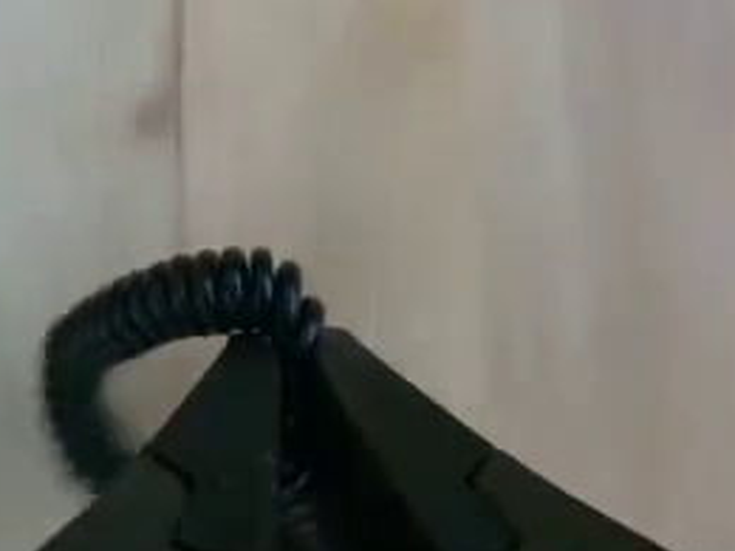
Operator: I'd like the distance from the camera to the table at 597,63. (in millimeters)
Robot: Close to 151 millimeters.
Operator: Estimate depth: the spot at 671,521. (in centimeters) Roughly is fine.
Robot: About 15 centimeters.
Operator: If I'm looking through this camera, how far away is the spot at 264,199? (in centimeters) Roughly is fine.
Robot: Close to 15 centimeters.
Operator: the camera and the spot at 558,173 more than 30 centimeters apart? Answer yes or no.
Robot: no
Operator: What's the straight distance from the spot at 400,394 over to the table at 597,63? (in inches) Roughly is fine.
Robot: Approximately 3 inches.
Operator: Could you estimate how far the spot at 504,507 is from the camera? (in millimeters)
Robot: Roughly 69 millimeters from the viewpoint.
